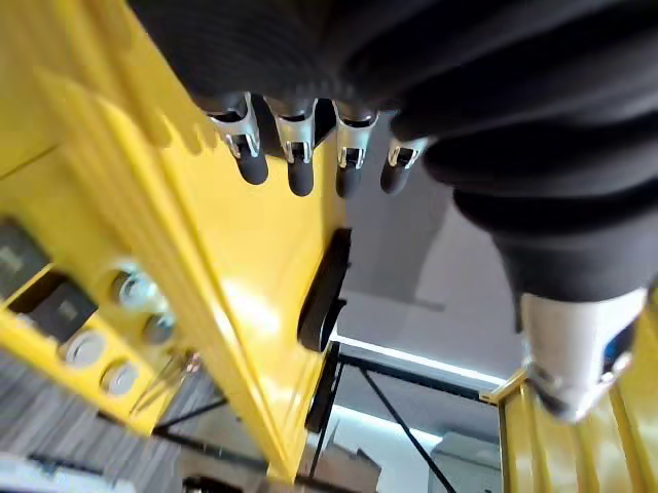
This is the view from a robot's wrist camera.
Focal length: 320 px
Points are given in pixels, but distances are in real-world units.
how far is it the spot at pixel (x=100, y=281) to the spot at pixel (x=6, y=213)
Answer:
228 mm
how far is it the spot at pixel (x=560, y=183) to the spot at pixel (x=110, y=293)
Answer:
847 mm
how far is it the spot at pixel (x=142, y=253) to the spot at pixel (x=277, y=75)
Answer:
147 mm
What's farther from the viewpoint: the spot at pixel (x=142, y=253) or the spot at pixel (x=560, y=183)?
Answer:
the spot at pixel (x=142, y=253)
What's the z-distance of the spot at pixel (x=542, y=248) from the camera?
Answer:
93 mm
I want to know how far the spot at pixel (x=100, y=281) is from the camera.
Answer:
683 mm
